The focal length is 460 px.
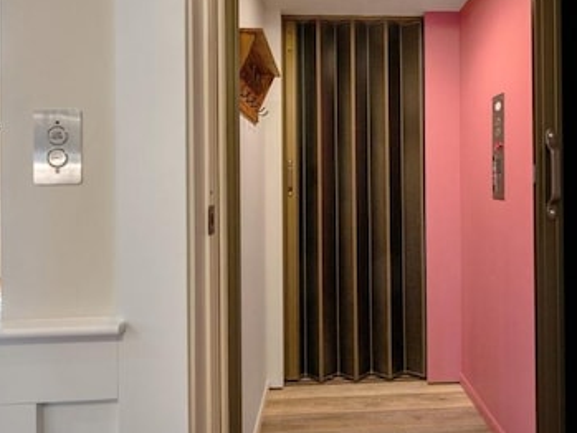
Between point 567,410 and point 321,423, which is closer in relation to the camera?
point 567,410

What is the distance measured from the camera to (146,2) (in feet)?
2.73

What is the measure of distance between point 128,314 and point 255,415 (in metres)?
1.60

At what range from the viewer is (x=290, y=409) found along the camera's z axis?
258 cm

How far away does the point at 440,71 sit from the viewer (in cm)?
267

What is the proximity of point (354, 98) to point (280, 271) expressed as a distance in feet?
3.80

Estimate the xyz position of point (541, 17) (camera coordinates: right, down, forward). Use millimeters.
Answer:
(612, -480, 1015)

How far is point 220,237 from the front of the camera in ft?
3.54

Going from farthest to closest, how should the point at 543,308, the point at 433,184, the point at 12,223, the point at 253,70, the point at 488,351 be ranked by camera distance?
1. the point at 433,184
2. the point at 488,351
3. the point at 253,70
4. the point at 543,308
5. the point at 12,223

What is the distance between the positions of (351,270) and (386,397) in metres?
0.75

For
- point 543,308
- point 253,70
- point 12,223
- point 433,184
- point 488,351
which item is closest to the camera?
point 12,223

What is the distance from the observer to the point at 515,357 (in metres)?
1.97

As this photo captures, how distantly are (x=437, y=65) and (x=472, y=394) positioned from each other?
193 centimetres

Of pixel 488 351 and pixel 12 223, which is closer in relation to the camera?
pixel 12 223

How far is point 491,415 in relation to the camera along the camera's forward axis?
225cm

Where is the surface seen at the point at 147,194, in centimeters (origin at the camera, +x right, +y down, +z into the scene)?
(-24, -4, 86)

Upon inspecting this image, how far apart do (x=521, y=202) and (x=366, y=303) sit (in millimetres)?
1296

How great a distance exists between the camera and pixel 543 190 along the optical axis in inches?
41.3

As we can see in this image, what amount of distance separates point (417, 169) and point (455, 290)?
0.78 metres

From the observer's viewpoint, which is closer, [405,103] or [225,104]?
[225,104]

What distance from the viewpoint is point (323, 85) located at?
2.82 meters

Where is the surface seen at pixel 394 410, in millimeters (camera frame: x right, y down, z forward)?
(580, 1029, 2495)

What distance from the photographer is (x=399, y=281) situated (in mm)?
2876
